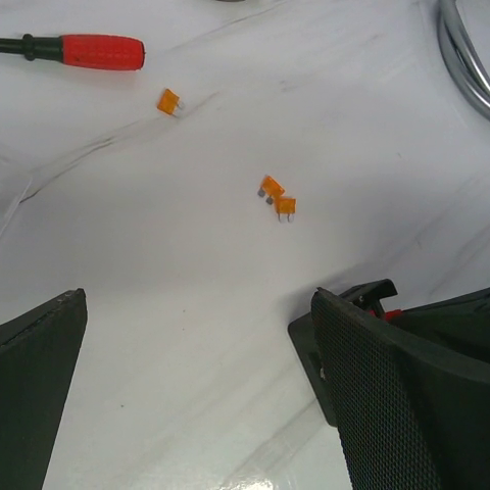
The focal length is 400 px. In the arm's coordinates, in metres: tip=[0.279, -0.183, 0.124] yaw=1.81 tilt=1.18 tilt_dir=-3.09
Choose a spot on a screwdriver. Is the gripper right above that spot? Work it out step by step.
Screwdriver: at (99, 51)
Going straight down, the gripper lands at: (112, 319)
Error right in the picture ≈ -0.023 m
Error up in the picture ≈ 0.180 m
Picture right, in the arm's axes = (cos(yaw), sin(yaw)) = (cos(1.81), sin(1.81)) = (-0.237, 0.972)
Picture up, in the arm's axes = (-sin(yaw), cos(yaw)) = (-0.972, -0.237)
Move = error right × picture right + error up × picture up = -0.023 × (-0.237, 0.972) + 0.180 × (-0.972, -0.237) = (-0.170, -0.065) m
Goal = tip + move = (0.279, -0.183) + (-0.170, -0.065) = (0.109, -0.248) m
Distance to move = √((-0.170)² + (-0.065)²) = 0.182 m
Lined up (within 0.02 m)? 0.182 ≥ 0.02, so no
